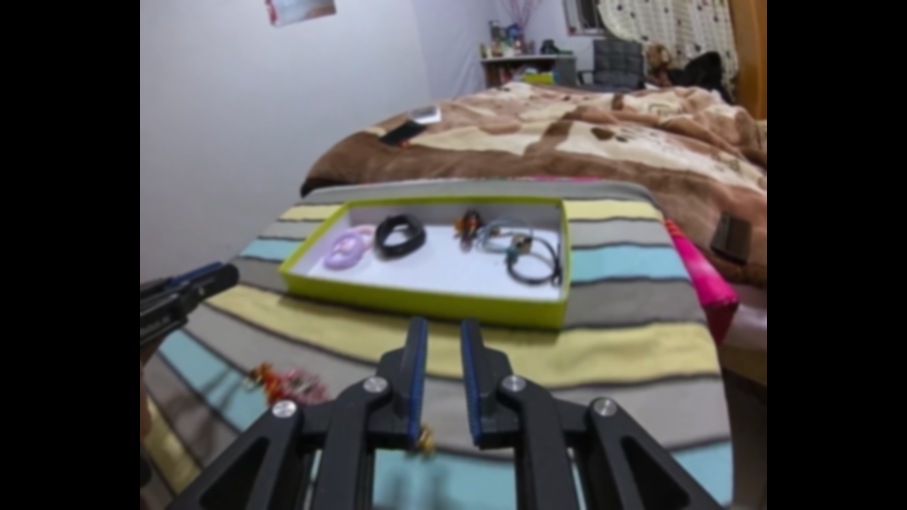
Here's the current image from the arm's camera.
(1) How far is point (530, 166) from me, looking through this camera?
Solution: Approximately 61.0 cm
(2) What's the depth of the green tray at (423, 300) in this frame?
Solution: Approximately 22.8 cm
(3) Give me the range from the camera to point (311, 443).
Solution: Approximately 6.2 cm
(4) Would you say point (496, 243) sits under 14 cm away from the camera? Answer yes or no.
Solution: No
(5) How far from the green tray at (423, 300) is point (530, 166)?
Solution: Approximately 48.2 cm
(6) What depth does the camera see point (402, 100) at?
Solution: Approximately 179.9 cm
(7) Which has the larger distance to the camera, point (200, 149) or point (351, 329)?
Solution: Point (200, 149)
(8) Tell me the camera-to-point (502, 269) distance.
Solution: Approximately 27.5 cm
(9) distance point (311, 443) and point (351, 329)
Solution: Approximately 18.8 cm
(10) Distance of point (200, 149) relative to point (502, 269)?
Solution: Approximately 153.2 cm
